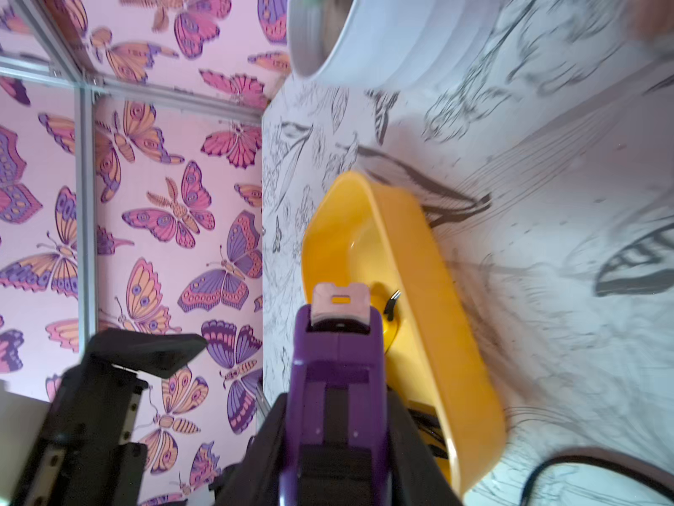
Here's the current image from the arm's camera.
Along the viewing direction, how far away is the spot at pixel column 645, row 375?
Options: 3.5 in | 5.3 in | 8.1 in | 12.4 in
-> 5.3 in
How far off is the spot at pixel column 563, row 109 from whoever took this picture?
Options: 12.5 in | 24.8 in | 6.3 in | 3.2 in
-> 6.3 in
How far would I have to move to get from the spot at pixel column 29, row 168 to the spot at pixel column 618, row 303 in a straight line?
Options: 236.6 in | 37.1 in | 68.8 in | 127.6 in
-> 37.1 in
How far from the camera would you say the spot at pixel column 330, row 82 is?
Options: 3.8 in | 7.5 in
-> 7.5 in
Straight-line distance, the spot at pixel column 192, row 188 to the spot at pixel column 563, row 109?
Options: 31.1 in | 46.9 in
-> 31.1 in
